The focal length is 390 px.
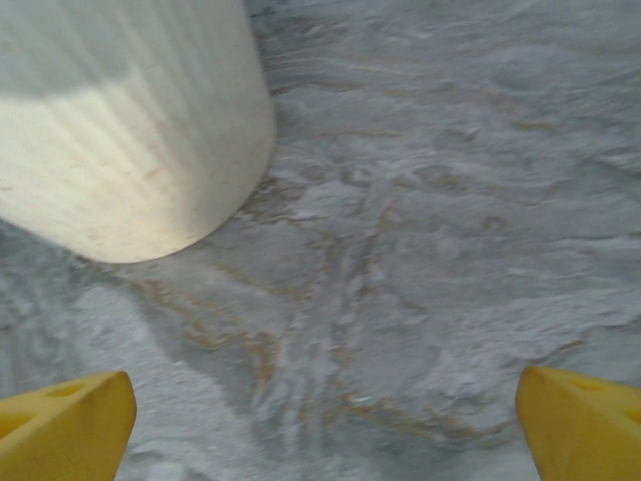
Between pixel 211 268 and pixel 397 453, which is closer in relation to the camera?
pixel 397 453

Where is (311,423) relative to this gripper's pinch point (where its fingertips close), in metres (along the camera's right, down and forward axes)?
(-0.007, 0.072, 0.135)

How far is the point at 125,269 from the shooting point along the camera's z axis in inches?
11.80

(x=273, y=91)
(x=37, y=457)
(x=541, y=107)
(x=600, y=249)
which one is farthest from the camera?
(x=273, y=91)

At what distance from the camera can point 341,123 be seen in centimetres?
32.8

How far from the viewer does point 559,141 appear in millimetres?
283

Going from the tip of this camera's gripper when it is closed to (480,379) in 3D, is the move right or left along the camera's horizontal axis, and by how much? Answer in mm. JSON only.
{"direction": "right", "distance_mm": 90}

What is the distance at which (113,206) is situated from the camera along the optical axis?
8.66 inches

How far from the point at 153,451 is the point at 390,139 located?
272mm

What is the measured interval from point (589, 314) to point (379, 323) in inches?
4.85

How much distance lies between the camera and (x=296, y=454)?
22.2 cm

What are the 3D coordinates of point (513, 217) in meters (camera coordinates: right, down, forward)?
(0.129, -0.016, 0.263)

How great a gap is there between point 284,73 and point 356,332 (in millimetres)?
253

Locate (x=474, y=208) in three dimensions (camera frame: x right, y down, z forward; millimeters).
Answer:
(106, -22, 271)

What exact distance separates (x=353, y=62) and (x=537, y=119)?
166 millimetres

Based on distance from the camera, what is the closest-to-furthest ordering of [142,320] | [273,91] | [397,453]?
[397,453] < [142,320] < [273,91]

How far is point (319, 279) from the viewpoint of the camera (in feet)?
0.88

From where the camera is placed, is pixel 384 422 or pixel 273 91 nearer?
pixel 384 422

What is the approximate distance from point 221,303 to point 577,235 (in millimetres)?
240

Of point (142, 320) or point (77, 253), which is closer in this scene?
point (142, 320)

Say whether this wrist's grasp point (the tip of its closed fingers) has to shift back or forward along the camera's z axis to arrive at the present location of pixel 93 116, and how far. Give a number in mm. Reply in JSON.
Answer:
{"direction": "forward", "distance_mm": 73}

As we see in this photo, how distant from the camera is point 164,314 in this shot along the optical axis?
0.28m

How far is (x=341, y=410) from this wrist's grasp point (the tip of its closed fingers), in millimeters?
150

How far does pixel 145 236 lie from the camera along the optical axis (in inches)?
10.34

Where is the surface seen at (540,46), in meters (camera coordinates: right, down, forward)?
(0.185, -0.164, 0.327)

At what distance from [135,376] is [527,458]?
24.0 centimetres

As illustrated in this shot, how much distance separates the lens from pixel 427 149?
300 mm
